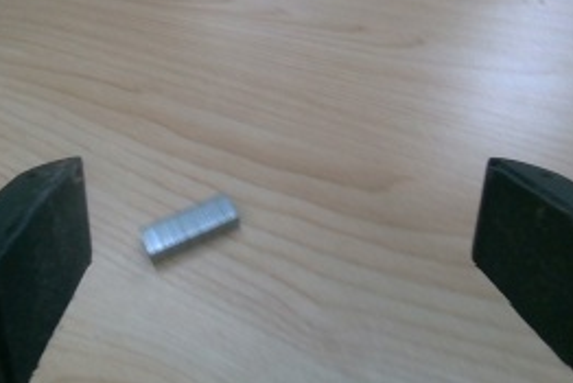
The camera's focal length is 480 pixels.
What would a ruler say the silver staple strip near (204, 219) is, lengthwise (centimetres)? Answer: Around 3.6 centimetres, longest side.
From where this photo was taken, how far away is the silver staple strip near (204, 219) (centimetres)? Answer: About 18.0 centimetres.
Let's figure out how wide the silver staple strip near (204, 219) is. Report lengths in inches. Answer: About 0.5 inches, judging by the image.
